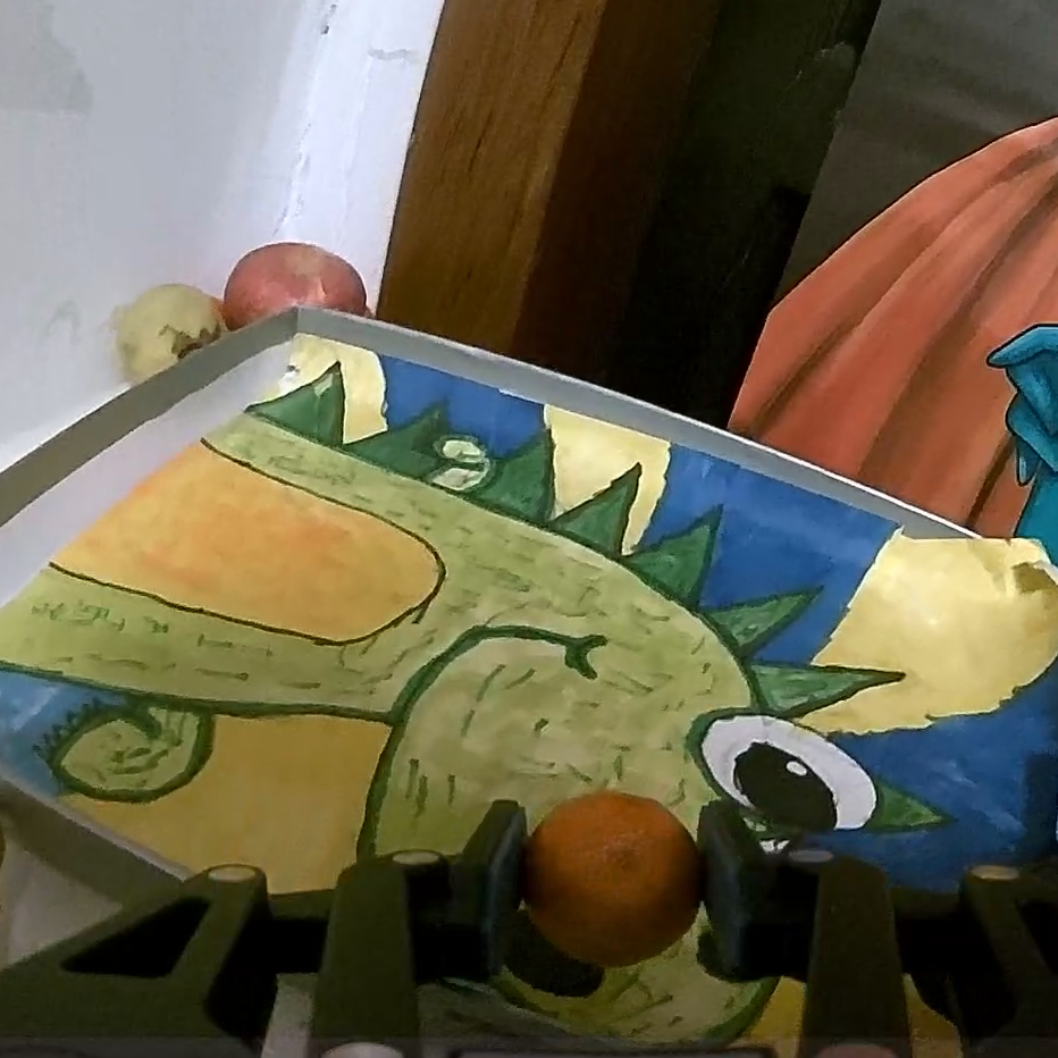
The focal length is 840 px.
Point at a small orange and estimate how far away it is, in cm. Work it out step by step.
Location: (611, 878)
Edges: (611, 791), (611, 966)
Size in pixels = 966 - 791 = 175 px
Real size ~ 3.2 cm
Depth = focal length * real size / size in pixels = 840 * 3.2 / 175 = 15.4 cm
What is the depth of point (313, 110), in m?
0.36
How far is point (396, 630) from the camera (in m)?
0.24
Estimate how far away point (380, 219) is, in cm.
38.4
